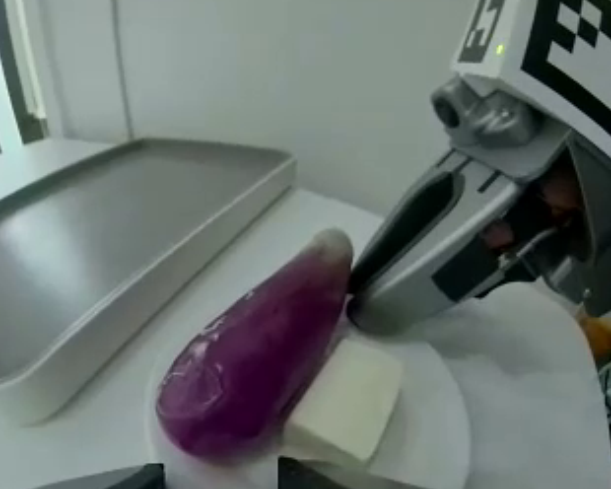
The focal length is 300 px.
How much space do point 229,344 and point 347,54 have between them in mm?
433

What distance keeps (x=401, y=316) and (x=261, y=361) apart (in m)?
0.10

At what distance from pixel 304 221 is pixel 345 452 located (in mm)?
231

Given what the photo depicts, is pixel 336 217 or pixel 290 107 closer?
pixel 336 217

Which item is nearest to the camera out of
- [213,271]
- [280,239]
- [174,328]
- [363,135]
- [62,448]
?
[62,448]

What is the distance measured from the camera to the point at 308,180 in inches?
19.47

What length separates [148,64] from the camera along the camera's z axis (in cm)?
51.2

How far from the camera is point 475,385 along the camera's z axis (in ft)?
0.56

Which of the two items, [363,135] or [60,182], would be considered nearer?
[60,182]

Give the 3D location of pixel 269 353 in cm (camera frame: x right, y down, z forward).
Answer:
(-1.2, 4.0, 10.4)

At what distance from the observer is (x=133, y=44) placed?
1.650 ft

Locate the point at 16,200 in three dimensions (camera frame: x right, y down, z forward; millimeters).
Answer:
(-288, -65, 221)

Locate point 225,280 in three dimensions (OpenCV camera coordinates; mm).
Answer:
(-54, 24, 200)

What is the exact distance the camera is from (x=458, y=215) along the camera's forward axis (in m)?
0.15

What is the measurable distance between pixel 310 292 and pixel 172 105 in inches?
22.01

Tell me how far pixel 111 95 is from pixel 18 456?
77.8 centimetres

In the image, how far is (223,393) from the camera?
0.09 meters

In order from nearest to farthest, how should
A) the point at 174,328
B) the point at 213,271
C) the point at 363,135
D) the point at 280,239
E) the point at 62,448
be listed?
the point at 62,448 → the point at 174,328 → the point at 213,271 → the point at 280,239 → the point at 363,135

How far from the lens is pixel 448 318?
224mm

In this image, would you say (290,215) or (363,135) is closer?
(290,215)

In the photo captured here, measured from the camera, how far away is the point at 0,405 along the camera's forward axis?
7.3 cm

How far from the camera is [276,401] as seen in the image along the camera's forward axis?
3.95 inches

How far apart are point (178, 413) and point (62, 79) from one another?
94.6 centimetres
